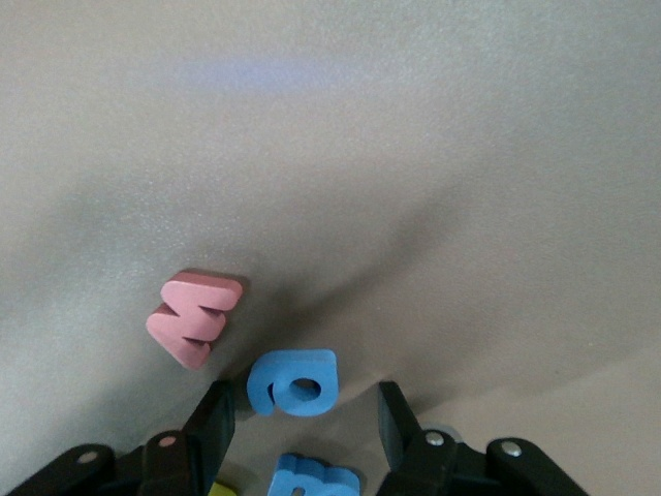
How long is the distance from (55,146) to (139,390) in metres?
0.093

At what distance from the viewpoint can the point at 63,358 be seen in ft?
0.497

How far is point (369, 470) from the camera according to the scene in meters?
0.163

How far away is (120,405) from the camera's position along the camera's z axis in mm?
157

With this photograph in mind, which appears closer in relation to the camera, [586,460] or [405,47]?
[405,47]

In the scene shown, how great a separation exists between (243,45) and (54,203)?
8.2cm

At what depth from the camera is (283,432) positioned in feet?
0.520

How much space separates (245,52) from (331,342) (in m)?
0.099

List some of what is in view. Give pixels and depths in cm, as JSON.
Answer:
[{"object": "blue letter", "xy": [293, 382], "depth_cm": 14.7}]

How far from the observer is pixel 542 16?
111 mm

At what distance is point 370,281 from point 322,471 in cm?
8.3

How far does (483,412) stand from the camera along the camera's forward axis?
15.2 centimetres

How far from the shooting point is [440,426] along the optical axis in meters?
0.155

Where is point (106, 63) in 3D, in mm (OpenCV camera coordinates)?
(-68, -56, 119)

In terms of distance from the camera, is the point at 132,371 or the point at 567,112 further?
the point at 132,371

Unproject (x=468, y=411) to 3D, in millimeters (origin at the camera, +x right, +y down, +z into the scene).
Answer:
(52, 62, 152)

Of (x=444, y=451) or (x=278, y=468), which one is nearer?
(x=444, y=451)

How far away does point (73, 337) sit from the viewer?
0.487 ft
